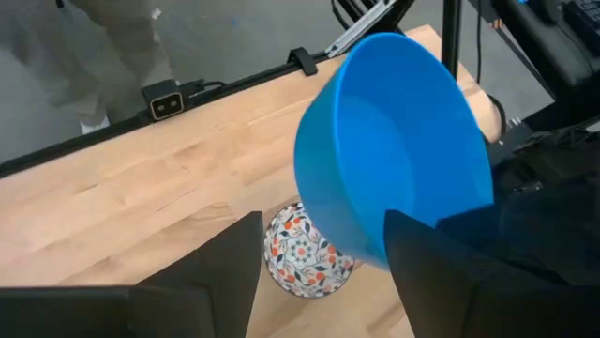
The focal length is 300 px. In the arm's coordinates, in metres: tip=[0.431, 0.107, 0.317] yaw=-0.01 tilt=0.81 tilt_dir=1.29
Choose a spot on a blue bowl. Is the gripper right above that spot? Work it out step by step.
Blue bowl: pixel (394, 155)
Spot straight below the gripper: (238, 282)
Offset right in the image ≈ 0.064 m
Offset up in the image ≈ 0.058 m
Image right, in the arm's axes = (cos(yaw), sin(yaw)) = (cos(-0.01), sin(-0.01)) = (1.000, -0.010)
Image up, in the arm's axes = (-sin(yaw), cos(yaw)) = (0.010, 1.000)
Move = offset right × image right + offset up × image up = 0.064 × (1.000, -0.010) + 0.058 × (0.010, 1.000) = (0.065, 0.057) m
Target = tip + move = (0.431, 0.107) + (0.065, 0.057) = (0.496, 0.164) m
Length of the move = √(0.065² + 0.057²) = 0.086 m
Lined up (within 0.02 m)? 0.086 ≥ 0.02, so no
